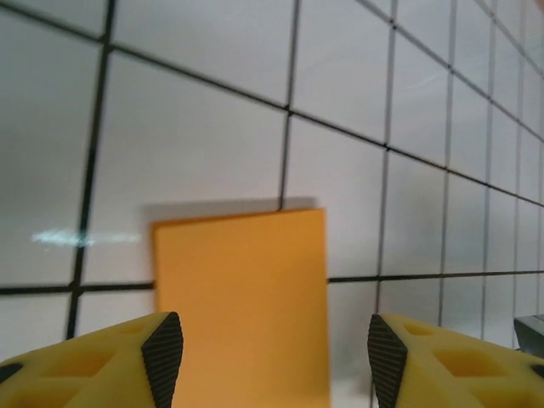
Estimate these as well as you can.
Comparing point (210, 181) with point (510, 169), the nearer to the camera is point (210, 181).
Looking through the camera, point (117, 192) is about 14.0 cm away.
The front-to-back separation from point (328, 174) back to point (472, 133) is 13.7 cm.
Straight-line distance, point (472, 133) to point (272, 167): 27.6 cm.
The straight-line distance between point (401, 70) and point (328, 174) is 12.6 cm.
Seen from the camera, of point (272, 167) and point (401, 70) the further one is point (401, 70).
The vector from point (117, 192) to point (210, 181) has a length of 4.4 cm.
